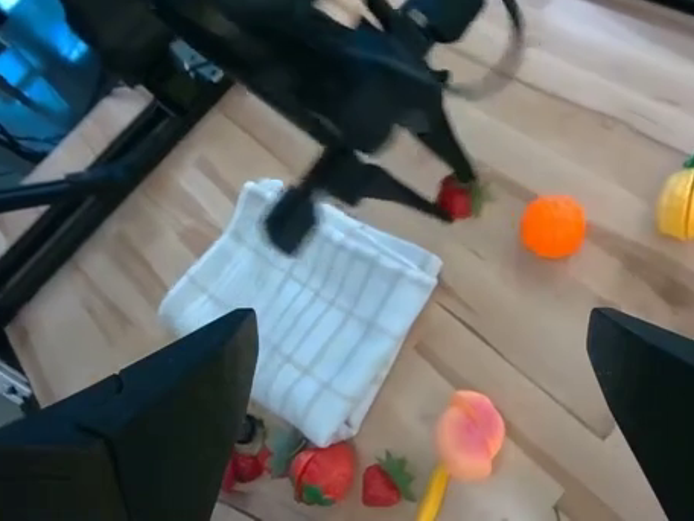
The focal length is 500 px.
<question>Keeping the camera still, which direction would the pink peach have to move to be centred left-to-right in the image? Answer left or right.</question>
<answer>Left.</answer>
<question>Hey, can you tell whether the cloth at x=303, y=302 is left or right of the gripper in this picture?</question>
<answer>Left.</answer>
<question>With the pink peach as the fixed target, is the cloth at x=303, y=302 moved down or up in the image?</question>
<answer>Down.</answer>
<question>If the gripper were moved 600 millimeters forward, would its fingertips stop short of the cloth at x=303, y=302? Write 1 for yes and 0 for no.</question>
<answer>0</answer>
